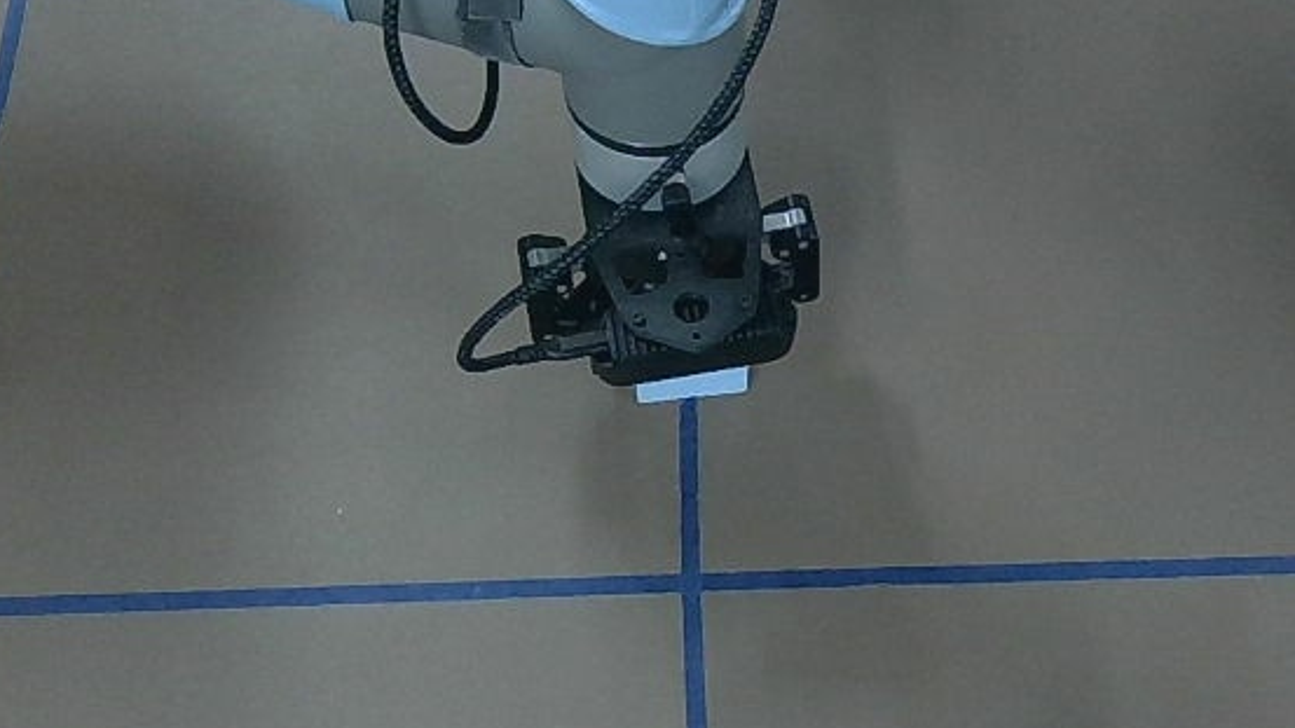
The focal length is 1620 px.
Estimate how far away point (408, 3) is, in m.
0.60
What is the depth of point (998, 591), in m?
0.84
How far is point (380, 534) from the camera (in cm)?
84.0
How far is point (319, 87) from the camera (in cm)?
94.7
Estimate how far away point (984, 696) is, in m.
0.81
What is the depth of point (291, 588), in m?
0.82
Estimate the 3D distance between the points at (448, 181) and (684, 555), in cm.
26.3
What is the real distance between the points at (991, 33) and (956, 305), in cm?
19.0
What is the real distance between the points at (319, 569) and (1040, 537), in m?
0.38
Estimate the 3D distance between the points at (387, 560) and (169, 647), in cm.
11.3
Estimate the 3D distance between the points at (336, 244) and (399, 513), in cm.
16.9
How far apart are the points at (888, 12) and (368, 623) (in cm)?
47.8
